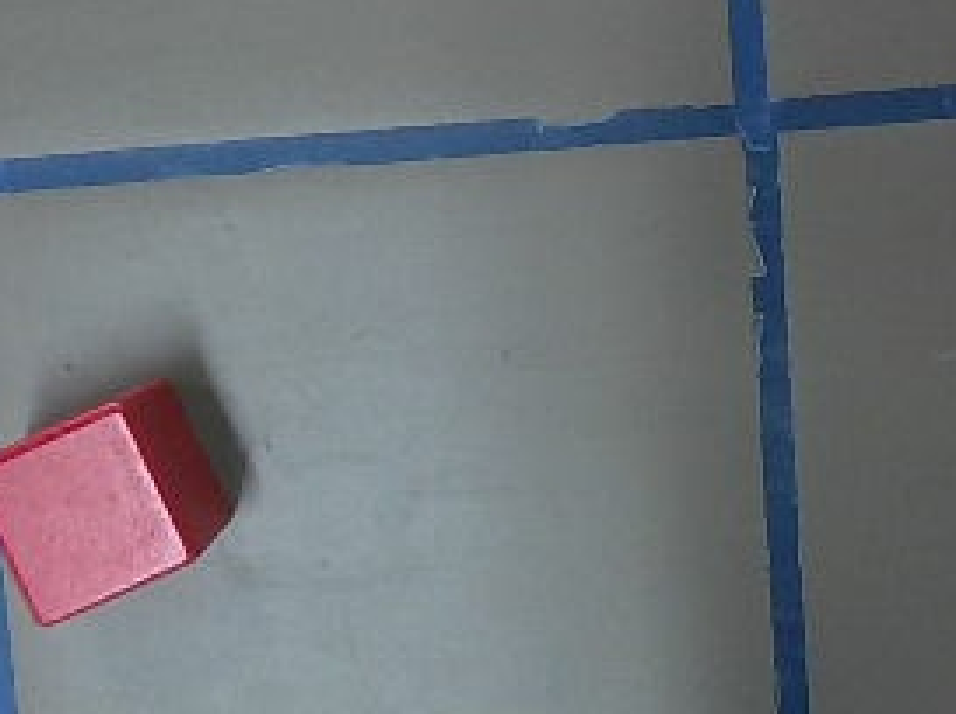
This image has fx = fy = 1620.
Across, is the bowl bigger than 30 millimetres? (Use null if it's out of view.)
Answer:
null
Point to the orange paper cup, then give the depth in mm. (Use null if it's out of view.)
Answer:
null
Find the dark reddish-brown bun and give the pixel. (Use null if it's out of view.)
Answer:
null
